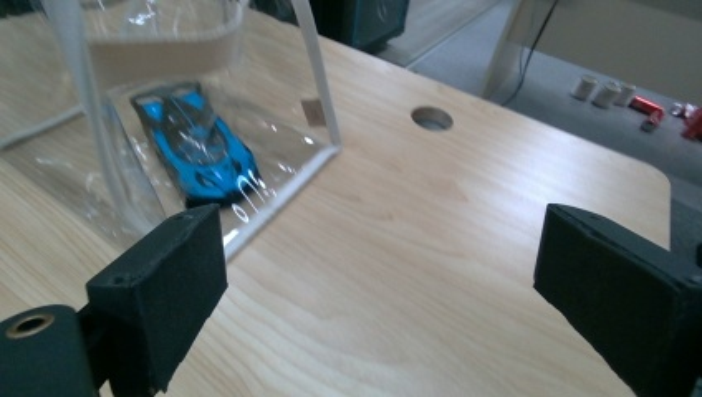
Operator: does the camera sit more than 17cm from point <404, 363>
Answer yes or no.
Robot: yes
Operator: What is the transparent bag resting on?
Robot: The transparent bag is resting on the wooden desk.
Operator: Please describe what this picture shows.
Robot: The picture shows a light wooden desk holding a clear plastic bag with pale edging and a blue and black toy car, with two dark gripper fingers in the foreground and several items on the floor beyond.
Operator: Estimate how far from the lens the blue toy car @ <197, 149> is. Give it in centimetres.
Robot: Its depth is about 32.7cm.
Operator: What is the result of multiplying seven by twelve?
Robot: Seven multiplied by twelve is eighty-four.
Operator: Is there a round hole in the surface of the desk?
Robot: Yes, there is a round hole in the desk surface.
